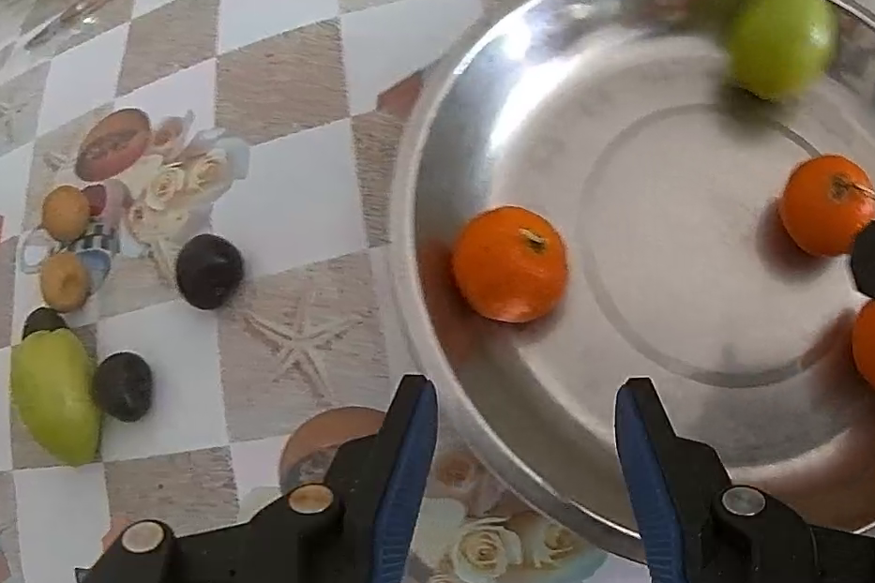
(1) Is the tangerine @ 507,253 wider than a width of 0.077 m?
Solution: no
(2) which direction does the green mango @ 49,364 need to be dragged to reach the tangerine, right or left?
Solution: right
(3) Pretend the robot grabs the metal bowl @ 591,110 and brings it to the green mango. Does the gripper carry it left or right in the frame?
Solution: left
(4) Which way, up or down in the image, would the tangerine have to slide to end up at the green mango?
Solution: down
